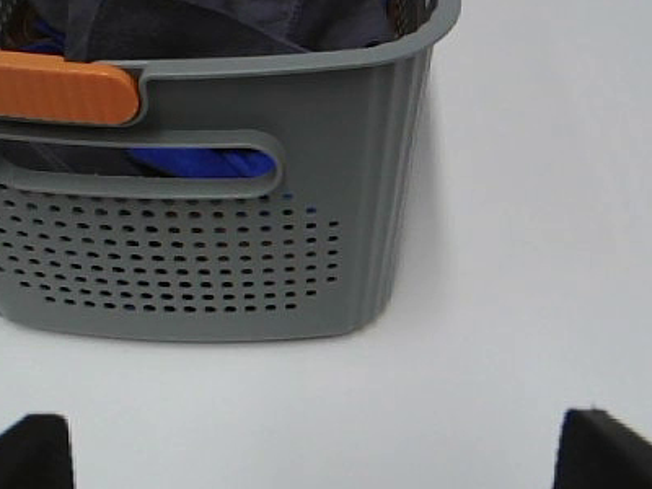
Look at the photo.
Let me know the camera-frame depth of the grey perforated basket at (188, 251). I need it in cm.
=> 37 centimetres
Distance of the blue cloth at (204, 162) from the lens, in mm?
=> 437 millimetres
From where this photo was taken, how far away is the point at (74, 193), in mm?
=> 332 millimetres
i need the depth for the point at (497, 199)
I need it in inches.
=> 20 inches
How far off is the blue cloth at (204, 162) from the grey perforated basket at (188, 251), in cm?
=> 8 centimetres
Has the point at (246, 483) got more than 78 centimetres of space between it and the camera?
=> no
